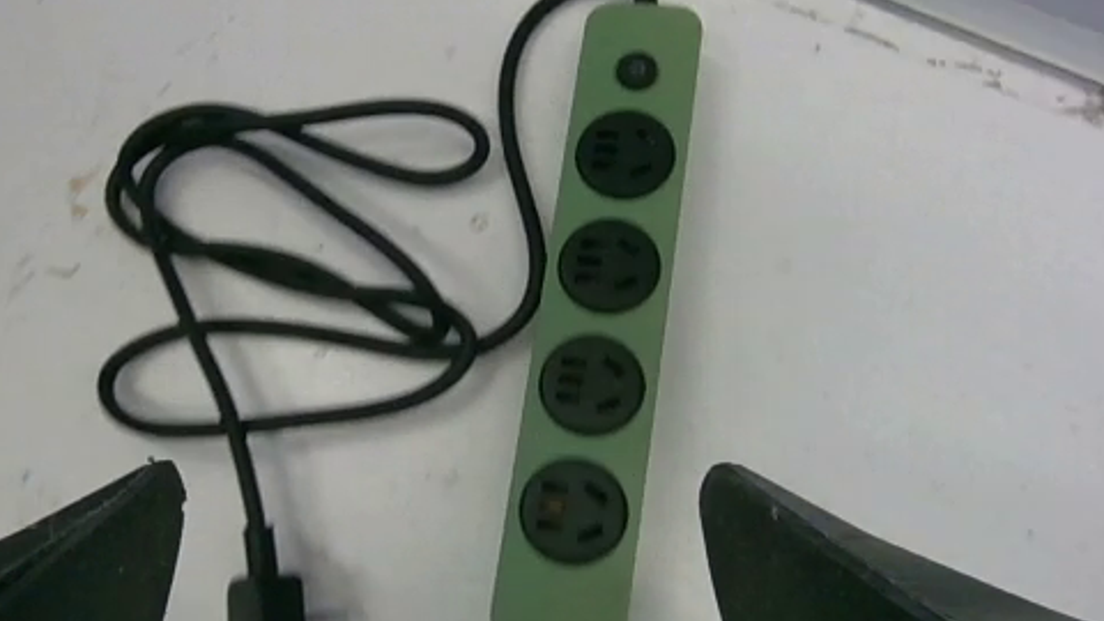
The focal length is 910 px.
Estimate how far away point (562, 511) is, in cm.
30.8
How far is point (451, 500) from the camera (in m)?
0.345
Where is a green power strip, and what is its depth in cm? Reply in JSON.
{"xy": [564, 571], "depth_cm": 30.5}
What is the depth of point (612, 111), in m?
0.341
